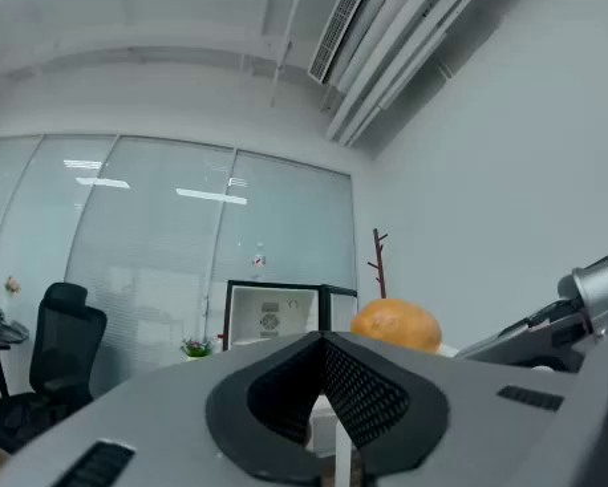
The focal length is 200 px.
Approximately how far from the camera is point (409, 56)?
3.137ft

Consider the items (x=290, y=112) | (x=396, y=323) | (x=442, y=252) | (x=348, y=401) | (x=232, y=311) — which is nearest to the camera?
(x=348, y=401)

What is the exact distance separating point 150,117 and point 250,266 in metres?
1.656

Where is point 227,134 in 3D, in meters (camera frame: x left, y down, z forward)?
(0.675, -0.936, 1.556)

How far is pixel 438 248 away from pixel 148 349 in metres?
1.952

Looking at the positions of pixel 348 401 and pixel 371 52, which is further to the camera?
pixel 371 52

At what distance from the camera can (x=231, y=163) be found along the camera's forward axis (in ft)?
4.935

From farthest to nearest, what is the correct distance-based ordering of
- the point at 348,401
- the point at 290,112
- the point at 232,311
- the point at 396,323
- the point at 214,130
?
the point at 290,112 > the point at 214,130 > the point at 232,311 > the point at 396,323 > the point at 348,401

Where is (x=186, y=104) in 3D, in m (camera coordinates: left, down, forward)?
(1.142, -1.304, 1.525)

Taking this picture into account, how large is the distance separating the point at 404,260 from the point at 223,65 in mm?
2769

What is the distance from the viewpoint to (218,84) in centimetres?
168.5

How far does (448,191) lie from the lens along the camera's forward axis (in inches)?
41.25

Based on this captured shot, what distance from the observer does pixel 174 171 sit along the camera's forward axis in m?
1.362

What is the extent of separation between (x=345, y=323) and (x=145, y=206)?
153.8cm

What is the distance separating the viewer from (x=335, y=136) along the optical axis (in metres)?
1.854

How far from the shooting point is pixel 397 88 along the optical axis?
3.998 feet

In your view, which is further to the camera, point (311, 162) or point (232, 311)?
point (311, 162)

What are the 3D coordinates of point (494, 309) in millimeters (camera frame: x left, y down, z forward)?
(-908, 336, 705)

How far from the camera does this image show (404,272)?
137.0cm

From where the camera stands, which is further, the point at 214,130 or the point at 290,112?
the point at 290,112

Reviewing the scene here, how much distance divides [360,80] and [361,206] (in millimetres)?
1056

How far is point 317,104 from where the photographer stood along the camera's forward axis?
1.958 meters

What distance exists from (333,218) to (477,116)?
1250mm
